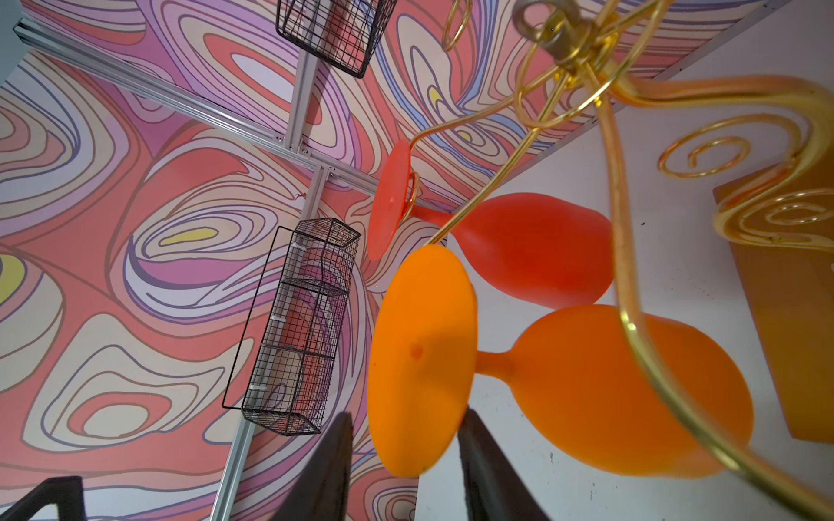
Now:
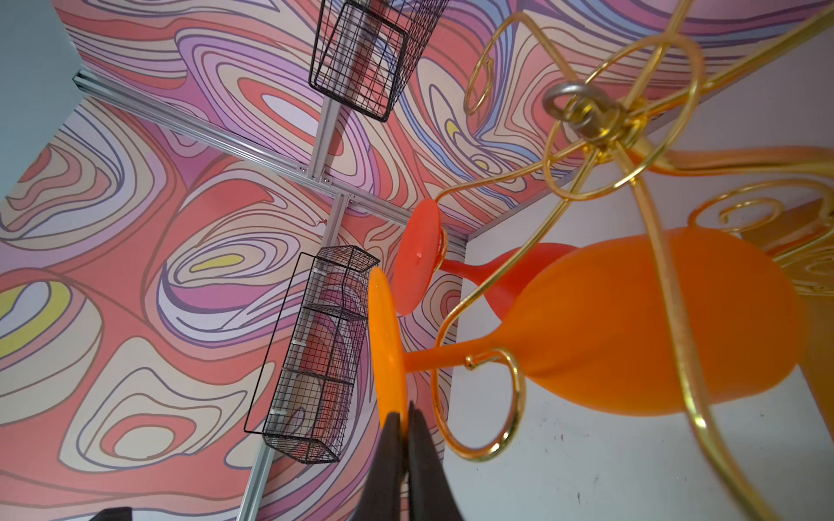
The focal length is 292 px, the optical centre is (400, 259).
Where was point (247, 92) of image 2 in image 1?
[215, 51]
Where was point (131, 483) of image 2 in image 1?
[104, 461]
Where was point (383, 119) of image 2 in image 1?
[359, 74]
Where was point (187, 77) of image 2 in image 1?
[146, 31]
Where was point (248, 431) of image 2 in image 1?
[227, 407]
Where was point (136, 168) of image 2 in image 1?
[93, 133]
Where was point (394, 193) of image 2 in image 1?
[376, 167]
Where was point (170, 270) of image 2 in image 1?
[137, 244]
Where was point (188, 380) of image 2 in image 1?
[161, 357]
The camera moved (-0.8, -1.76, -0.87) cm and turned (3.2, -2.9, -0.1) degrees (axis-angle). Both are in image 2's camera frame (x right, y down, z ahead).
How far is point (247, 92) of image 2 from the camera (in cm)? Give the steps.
Same point in image 1: (215, 51)
Lens distortion: small, but non-square pixels can throw off triangulation
Depth: about 58.7 cm
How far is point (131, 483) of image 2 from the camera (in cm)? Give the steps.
Same point in image 1: (104, 461)
Lens distortion: small, but non-square pixels can throw off triangulation
Depth: about 49.7 cm
